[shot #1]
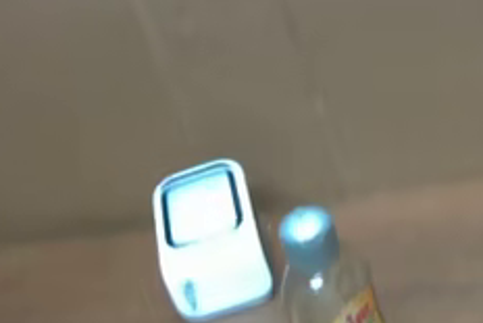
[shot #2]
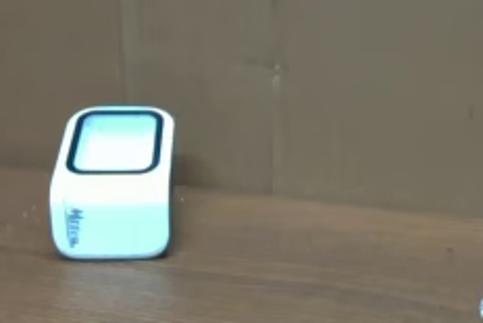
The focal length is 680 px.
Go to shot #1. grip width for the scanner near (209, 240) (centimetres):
9.0
